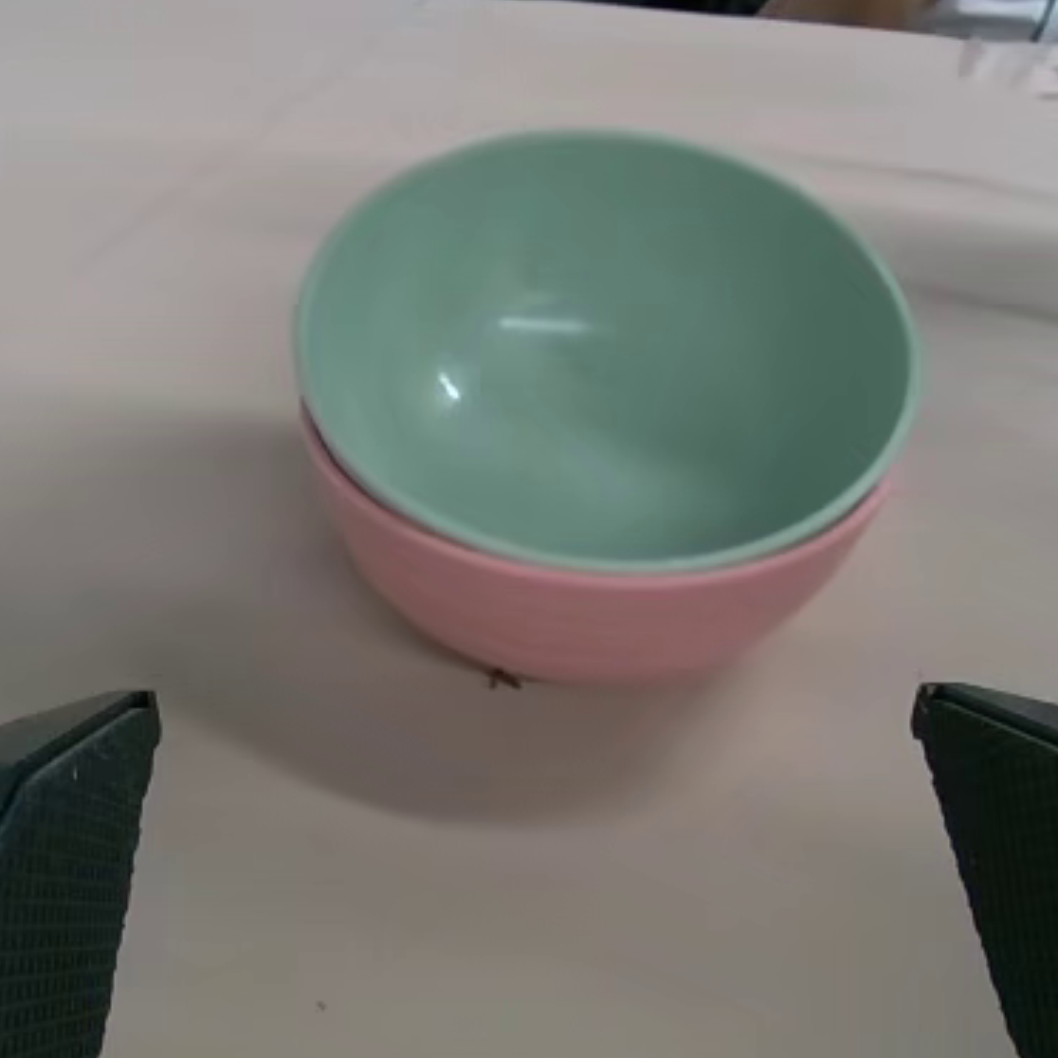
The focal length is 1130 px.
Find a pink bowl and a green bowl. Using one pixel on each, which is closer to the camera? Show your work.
Pink bowl: pixel (513, 615), depth ~ 22.3 cm
Green bowl: pixel (590, 351), depth ~ 29.5 cm
Comparison: 22.3 < 29.5
Closer: pink bowl
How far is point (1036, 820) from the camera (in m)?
0.084
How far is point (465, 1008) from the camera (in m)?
0.201
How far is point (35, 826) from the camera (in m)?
0.075
